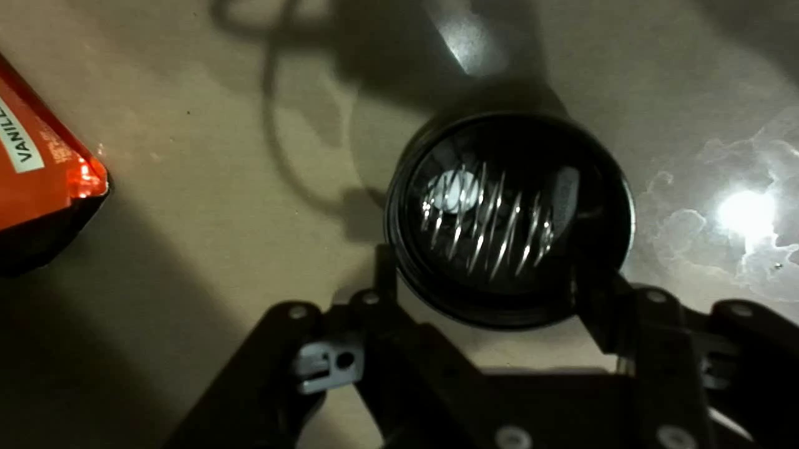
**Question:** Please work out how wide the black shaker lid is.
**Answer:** 9.4 centimetres

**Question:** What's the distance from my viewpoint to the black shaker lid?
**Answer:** 19.9 centimetres

